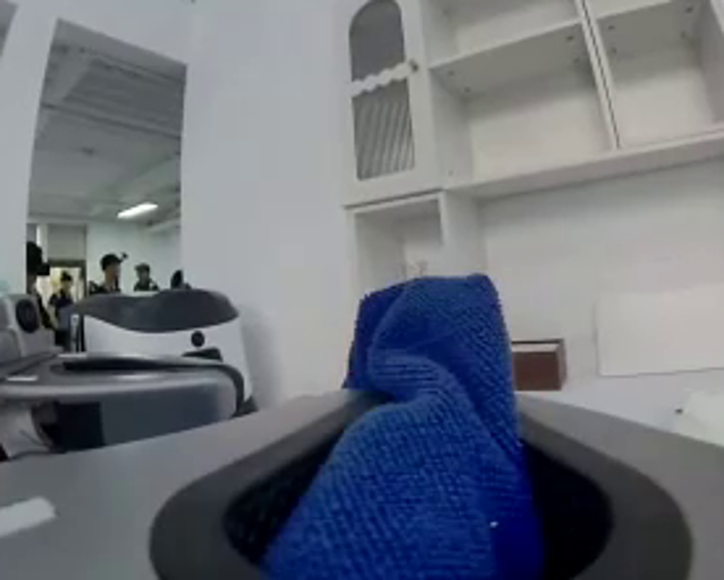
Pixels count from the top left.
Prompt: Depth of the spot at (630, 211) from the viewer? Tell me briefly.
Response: It's 2.8 feet away.

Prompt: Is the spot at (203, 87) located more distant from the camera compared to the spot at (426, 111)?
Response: yes

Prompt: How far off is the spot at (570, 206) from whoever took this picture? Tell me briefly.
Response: The spot at (570, 206) sits about 3.1 feet away.

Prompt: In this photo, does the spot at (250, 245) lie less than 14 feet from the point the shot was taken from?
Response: yes

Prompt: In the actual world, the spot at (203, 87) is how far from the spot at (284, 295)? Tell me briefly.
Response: About 4.1 feet.

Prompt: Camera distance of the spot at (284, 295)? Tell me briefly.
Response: 5.3 feet or so.

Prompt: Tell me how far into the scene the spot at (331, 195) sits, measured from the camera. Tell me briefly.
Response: 4.6 feet.

